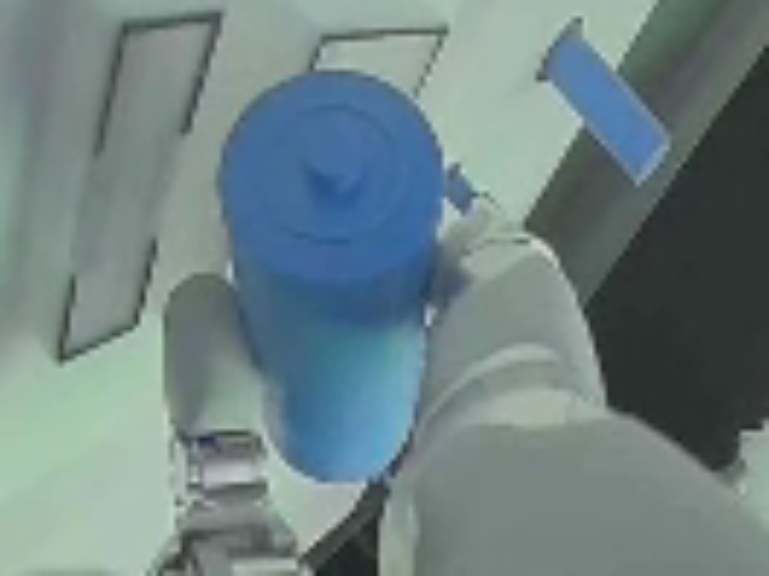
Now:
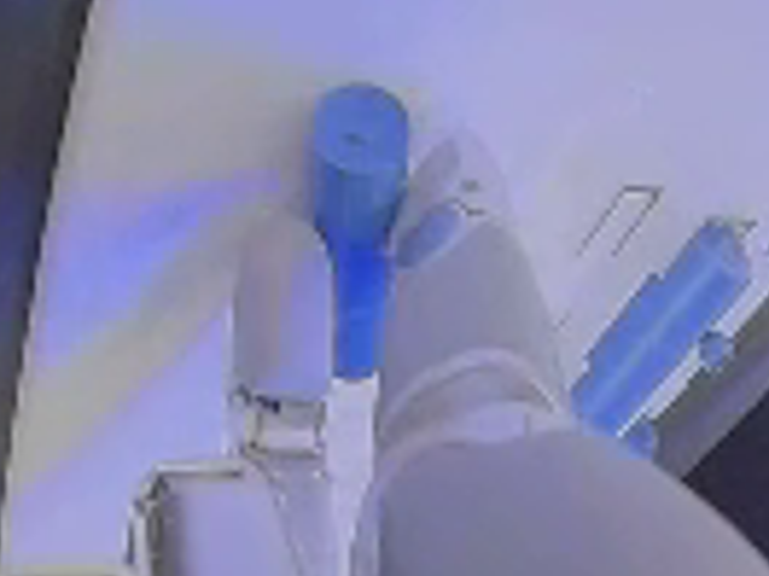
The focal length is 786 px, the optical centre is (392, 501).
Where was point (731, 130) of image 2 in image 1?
out of view
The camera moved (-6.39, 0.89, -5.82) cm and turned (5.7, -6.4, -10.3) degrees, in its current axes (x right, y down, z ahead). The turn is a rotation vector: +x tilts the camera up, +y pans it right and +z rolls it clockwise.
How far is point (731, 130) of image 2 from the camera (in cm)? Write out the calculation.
Same point in image 1: out of view, so can't triangulate
Estimated depth: about 19.3 cm
